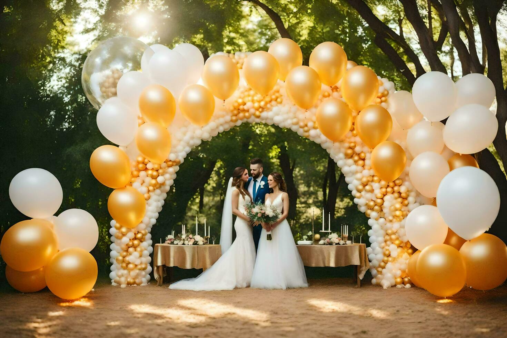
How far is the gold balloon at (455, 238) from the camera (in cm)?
679.7
